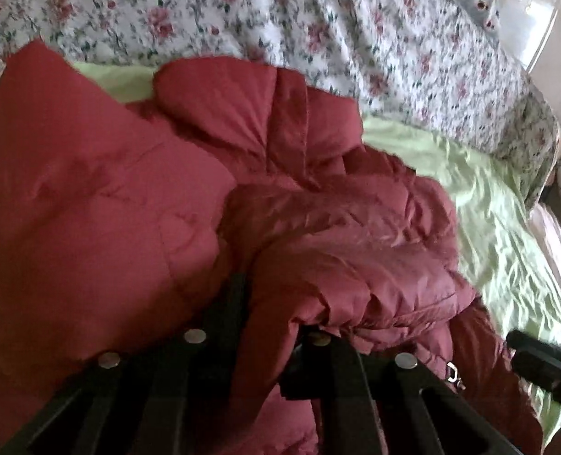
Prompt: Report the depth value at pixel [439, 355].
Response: Around 21.4 cm.

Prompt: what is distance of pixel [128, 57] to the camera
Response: Looks like 29.3 cm.

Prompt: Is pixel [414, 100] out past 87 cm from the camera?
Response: no

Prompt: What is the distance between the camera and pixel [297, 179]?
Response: 27.0 cm.

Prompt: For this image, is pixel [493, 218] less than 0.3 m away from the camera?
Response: no

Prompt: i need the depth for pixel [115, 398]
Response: 5.3 cm or so.

